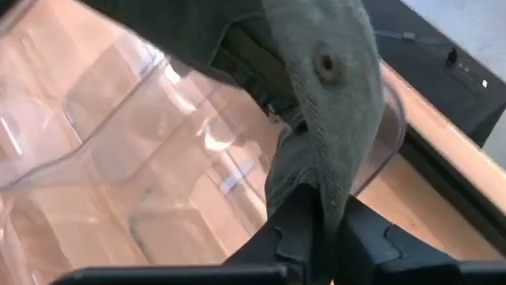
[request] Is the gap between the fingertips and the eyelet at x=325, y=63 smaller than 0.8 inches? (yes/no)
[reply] No
